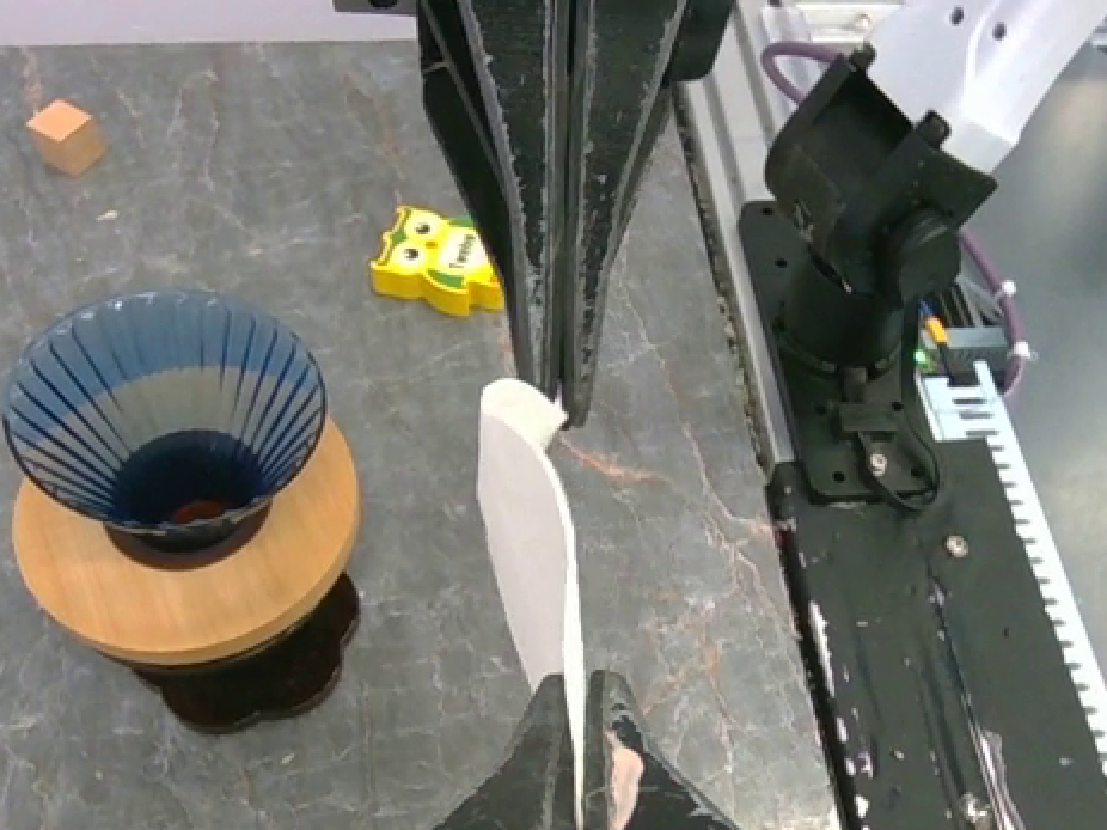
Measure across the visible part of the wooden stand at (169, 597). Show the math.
Physical size ≈ 9.7 cm
Endpoints: (55, 620), (345, 563)
Size in the image = sqrt((345 - 55)^2 + (620 - 563)^2) = 296 px
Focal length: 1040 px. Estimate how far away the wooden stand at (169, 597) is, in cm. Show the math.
Distance = focal length * physical size / size in the image = 1040 * 9.7 / 296 = 34.1 cm
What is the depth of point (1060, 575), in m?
0.492
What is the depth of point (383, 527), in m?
0.479
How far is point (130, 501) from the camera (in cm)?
36.1
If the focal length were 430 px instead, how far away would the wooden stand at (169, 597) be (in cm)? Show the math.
Distance = focal length * physical size / size in the image = 430 * 9.7 / 296 = 14.1 cm
